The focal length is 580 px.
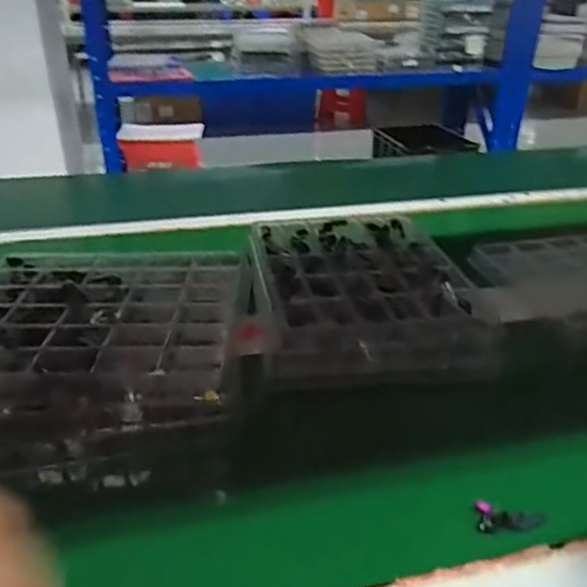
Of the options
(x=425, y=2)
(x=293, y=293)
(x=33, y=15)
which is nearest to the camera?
(x=293, y=293)

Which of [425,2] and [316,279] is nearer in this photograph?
[316,279]

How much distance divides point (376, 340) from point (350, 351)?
2.9 centimetres

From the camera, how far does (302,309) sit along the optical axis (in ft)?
1.995

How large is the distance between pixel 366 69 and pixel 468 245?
2.078 metres

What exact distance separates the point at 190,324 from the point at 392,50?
2.451 m

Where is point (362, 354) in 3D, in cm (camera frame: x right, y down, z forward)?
(6.9, 6.1, 58.3)

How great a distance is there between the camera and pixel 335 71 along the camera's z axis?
2.626 m

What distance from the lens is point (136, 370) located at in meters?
0.532

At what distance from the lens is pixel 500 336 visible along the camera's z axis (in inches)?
23.78

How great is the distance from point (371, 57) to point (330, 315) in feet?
7.955

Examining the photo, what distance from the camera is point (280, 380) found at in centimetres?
58.6

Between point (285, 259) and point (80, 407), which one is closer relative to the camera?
point (80, 407)

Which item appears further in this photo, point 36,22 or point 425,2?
point 425,2

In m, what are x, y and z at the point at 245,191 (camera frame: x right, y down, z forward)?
(-0.125, -0.263, 1.503)

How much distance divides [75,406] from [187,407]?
3.97 inches

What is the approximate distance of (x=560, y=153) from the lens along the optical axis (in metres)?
1.974

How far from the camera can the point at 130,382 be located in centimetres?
53.3

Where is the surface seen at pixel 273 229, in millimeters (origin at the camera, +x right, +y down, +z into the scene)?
(-27, -87, 798)

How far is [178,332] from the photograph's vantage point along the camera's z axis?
585mm

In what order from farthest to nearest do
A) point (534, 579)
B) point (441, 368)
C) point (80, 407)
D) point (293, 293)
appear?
point (293, 293) → point (441, 368) → point (80, 407) → point (534, 579)

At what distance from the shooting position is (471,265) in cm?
83.2
